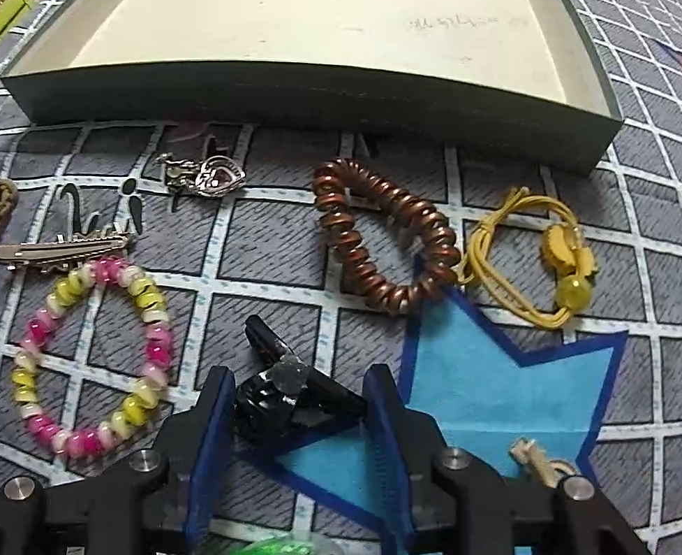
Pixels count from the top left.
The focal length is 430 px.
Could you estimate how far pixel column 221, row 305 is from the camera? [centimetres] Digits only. 14.0
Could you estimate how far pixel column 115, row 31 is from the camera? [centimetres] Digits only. 21.1
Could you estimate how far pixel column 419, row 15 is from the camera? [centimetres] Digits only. 20.7
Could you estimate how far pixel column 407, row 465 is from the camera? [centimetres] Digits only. 7.8
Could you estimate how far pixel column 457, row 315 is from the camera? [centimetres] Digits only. 14.1
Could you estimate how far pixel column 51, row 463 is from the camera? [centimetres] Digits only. 11.4
